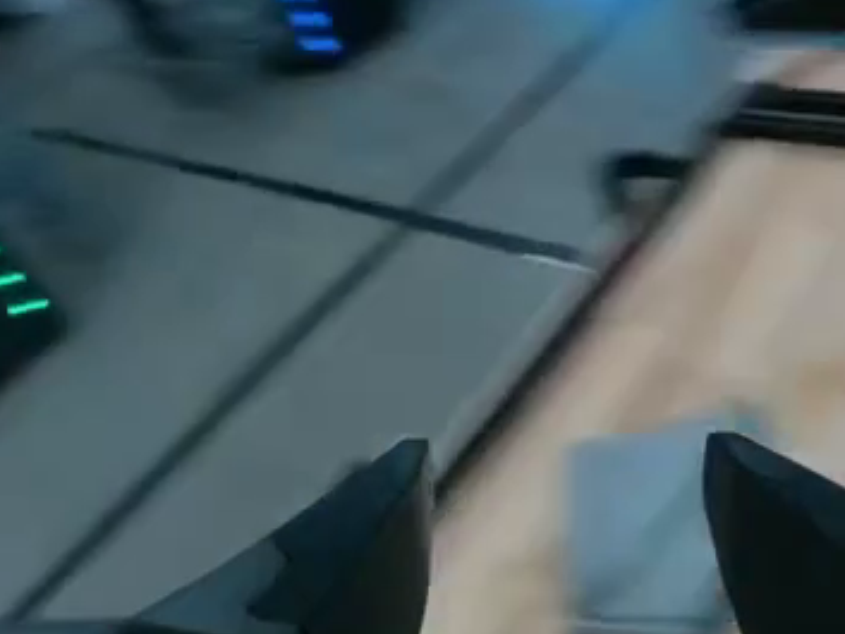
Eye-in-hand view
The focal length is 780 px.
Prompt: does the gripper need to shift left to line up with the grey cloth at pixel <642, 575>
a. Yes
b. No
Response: b.

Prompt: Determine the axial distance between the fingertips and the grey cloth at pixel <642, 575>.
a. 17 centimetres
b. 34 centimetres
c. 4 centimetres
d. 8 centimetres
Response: b.

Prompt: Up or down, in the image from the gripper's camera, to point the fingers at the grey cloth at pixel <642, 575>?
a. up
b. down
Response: b.

